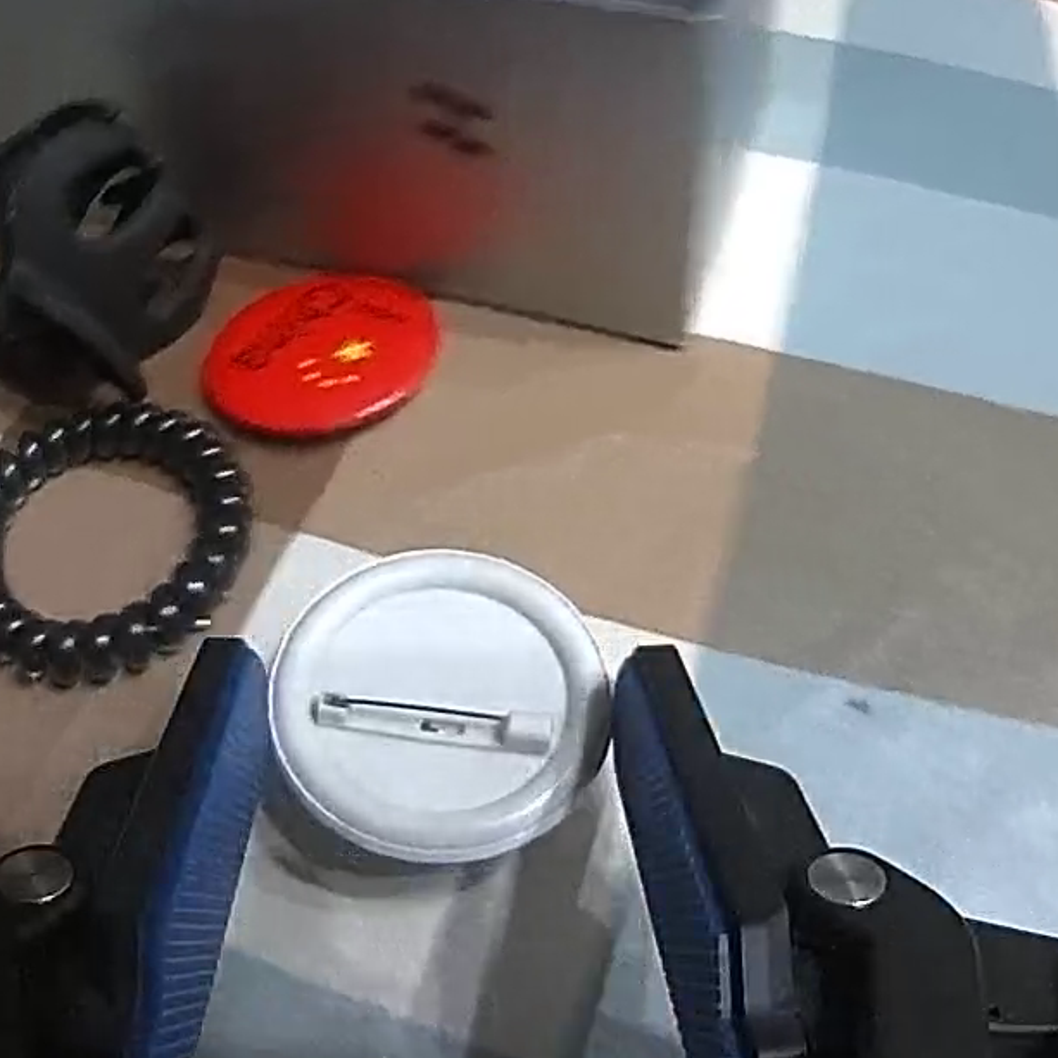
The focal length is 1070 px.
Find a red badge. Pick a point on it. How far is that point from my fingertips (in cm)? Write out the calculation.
Where the fingertips would meet: at (453, 691), depth ≈ 12.9 cm
Red badge: at (316, 356), depth ≈ 18.3 cm
Ahead = object depth − fingertip depth = 18.3 − 12.9 = 5.4 cm
Right of the fingertips ≈ -2.3 cm
Down from the fingertips ≈ -4.4 cm
Total distance = √(ahead² + right² + down²) = √(5.4² + (-2.3)² + (-4.4)²) = 7.3 cm
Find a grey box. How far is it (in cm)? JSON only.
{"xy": [518, 121], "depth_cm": 16.5}
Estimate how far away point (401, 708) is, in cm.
12.5
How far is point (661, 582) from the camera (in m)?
0.154
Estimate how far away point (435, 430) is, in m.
0.178
